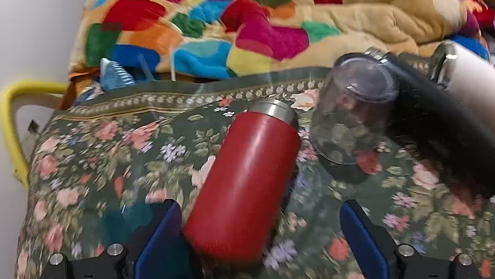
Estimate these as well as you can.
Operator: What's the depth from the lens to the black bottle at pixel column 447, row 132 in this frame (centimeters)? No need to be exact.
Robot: 16 centimeters
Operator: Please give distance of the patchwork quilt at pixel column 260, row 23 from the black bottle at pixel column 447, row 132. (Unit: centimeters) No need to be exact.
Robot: 41 centimeters
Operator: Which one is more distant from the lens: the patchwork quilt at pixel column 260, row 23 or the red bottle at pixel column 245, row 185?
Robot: the patchwork quilt
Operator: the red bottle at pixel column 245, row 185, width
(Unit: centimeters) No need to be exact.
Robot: 6 centimeters
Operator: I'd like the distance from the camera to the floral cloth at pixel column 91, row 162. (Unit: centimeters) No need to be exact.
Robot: 31 centimeters
